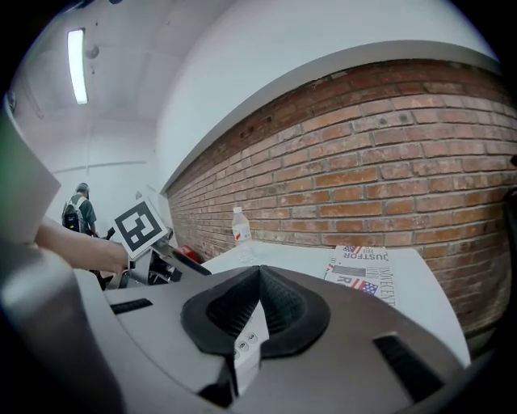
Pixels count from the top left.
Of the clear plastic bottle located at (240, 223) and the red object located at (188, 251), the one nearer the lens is the clear plastic bottle.
